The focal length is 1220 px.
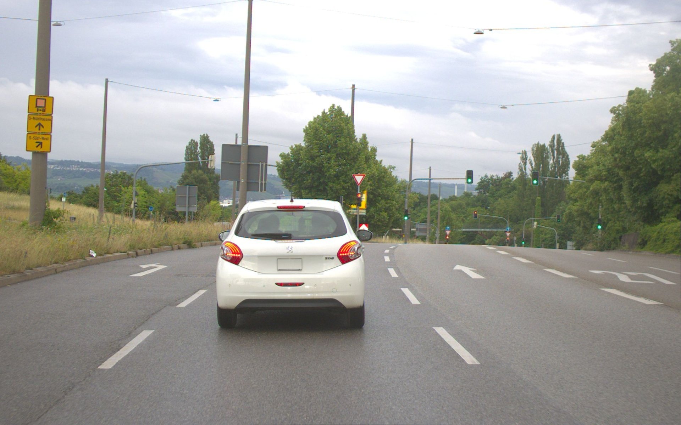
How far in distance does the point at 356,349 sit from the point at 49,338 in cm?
329

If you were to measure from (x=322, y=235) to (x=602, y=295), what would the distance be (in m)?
7.66

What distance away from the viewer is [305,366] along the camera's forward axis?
10.8 m

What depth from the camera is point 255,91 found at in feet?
198

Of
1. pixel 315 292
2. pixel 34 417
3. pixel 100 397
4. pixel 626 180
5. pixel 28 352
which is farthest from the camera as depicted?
pixel 626 180

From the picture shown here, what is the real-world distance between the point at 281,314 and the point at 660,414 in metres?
4.86

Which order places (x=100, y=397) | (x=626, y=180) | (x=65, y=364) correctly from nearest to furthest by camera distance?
(x=100, y=397)
(x=65, y=364)
(x=626, y=180)

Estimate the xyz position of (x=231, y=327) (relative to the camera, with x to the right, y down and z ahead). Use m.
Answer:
(-1.14, 1.26, 12.89)

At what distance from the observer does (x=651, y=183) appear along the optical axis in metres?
54.7

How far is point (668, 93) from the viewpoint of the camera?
63.1m

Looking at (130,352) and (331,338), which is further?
(331,338)

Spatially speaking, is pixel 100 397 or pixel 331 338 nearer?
pixel 100 397

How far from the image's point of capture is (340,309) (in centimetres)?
1264

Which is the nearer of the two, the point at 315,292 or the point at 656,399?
the point at 656,399

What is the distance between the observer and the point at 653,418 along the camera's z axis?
28.1 ft

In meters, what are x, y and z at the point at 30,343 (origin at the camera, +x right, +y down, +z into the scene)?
(-3.14, 1.38, 12.40)

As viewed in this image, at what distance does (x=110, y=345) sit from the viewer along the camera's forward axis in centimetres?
1236

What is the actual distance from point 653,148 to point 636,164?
1048mm

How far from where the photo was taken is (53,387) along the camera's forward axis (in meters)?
9.61

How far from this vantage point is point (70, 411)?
8526 millimetres

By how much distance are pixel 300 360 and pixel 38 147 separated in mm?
19536

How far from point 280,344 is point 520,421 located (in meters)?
4.70

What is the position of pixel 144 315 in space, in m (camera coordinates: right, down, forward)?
(-2.45, 1.35, 15.39)
